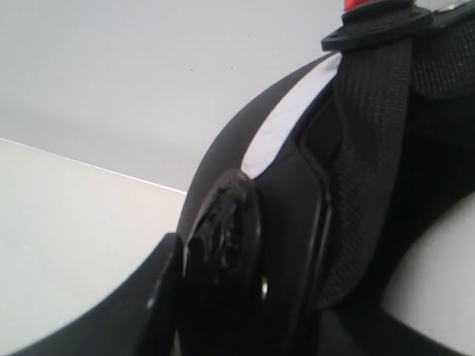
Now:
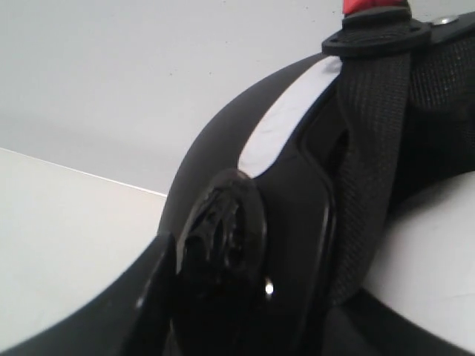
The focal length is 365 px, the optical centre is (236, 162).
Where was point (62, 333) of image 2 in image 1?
on the gripper
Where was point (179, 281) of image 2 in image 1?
on the gripper
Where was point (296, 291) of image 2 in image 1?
on the gripper
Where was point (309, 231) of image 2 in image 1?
moved
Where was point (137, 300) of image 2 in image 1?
on the gripper
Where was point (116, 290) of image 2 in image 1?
on the gripper
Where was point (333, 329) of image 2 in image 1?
on the gripper
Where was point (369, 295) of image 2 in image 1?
on the gripper
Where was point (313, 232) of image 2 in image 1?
moved
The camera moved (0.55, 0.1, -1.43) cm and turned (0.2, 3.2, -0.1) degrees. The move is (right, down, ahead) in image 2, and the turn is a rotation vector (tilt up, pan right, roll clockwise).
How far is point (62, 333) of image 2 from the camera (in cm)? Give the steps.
Match in image 1: it moves with the camera, so can't triangulate
Estimated depth ≈ 6.5 cm
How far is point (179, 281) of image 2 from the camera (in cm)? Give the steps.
Match in image 1: it moves with the camera, so can't triangulate
Estimated depth ≈ 10.0 cm
